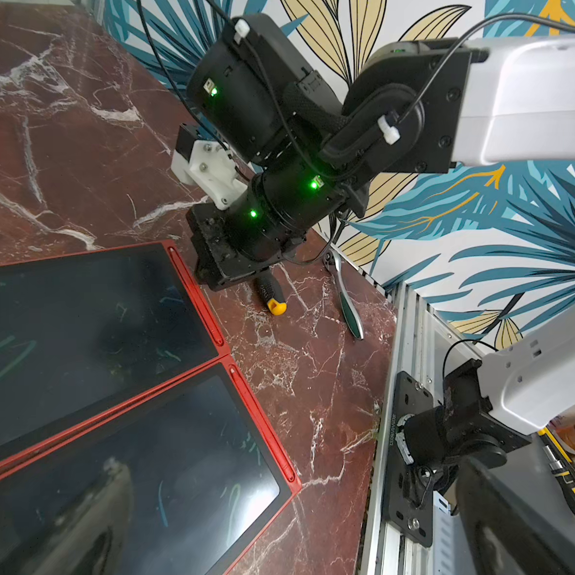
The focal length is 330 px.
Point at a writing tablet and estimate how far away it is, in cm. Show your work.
Location: (26, 348)
Edge pixels: (12, 264), (84, 426)
Size in pixels = sqrt((84 - 12)**2 + (426 - 264)**2) = 177 px
Actual size ~ 14.2 cm
Depth = focal length * actual size / size in pixels = 330 * 14.2 / 177 = 26.5 cm
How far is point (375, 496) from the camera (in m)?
0.37
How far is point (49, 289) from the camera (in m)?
0.28
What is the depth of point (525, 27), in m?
0.41
